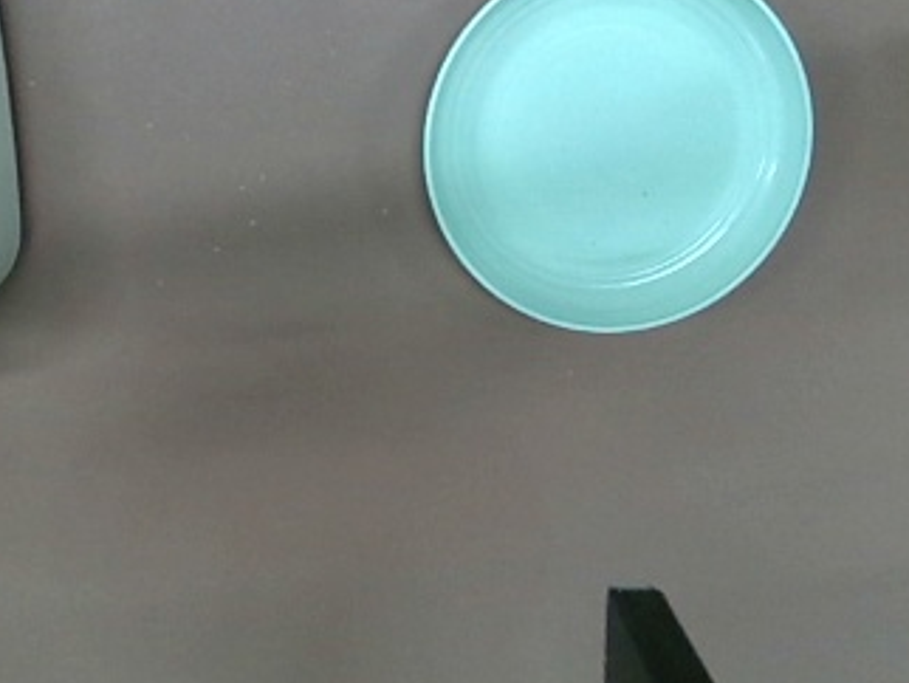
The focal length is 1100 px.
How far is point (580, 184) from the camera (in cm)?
57.6
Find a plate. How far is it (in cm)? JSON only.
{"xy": [619, 108], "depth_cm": 56.8}
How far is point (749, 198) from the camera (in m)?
0.575
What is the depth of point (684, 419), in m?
0.610
